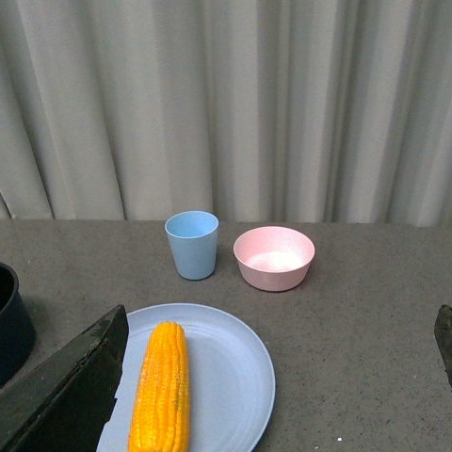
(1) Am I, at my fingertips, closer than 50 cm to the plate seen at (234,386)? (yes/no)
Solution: Yes.
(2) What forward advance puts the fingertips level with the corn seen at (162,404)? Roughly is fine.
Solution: 0.13 m or so.
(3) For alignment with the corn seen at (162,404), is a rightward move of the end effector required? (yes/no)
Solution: No.
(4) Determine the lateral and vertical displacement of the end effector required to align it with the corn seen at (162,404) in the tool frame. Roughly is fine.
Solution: Shift 0.08 m left and 0.23 m down.
